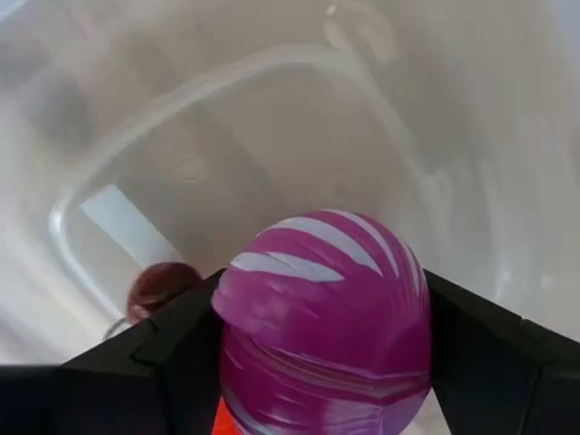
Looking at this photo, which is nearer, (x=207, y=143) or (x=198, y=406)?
(x=198, y=406)

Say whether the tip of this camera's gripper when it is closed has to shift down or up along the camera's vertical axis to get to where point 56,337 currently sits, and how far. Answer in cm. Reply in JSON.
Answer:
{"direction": "down", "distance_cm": 1.9}

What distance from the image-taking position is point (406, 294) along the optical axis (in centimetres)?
8.0

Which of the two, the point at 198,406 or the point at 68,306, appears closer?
the point at 198,406

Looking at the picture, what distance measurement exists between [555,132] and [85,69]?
0.390 feet

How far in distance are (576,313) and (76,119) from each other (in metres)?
0.173

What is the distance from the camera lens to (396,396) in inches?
2.99

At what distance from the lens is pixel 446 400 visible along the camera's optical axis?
84 millimetres

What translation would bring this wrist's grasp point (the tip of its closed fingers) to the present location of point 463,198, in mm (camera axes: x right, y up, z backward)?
(38, 26, -2)

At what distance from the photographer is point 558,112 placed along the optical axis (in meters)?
0.101

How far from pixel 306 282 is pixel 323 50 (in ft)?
0.176

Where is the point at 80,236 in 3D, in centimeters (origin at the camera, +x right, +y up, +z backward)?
(-5.9, -0.5, -11.0)

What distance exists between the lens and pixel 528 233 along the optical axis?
4.72 inches

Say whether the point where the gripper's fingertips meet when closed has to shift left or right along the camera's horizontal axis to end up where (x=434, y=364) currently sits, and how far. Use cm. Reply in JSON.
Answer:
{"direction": "right", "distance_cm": 2.2}

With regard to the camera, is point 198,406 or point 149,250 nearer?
point 198,406

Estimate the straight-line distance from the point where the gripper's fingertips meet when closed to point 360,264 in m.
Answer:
0.034

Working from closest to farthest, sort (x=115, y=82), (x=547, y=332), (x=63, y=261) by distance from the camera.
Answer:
(x=547, y=332), (x=115, y=82), (x=63, y=261)

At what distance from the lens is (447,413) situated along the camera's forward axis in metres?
0.084

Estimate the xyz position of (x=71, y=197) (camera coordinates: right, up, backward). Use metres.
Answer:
(-0.058, 0.005, -0.104)

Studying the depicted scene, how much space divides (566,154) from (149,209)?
11.6 cm

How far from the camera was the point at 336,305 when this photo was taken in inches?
2.89

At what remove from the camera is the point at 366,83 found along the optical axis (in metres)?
0.094

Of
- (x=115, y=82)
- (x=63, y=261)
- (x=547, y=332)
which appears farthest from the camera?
(x=63, y=261)

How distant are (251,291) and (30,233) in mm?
73

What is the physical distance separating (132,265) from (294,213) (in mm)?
51

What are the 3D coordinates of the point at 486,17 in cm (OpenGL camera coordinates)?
(4.5, 4.6, -8.8)

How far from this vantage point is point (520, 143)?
0.341ft
